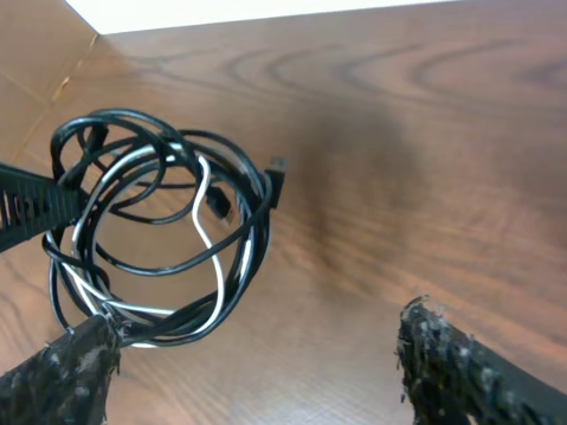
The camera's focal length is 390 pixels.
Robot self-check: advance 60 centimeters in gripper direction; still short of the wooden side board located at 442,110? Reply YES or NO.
NO.

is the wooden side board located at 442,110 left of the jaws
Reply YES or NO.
NO.

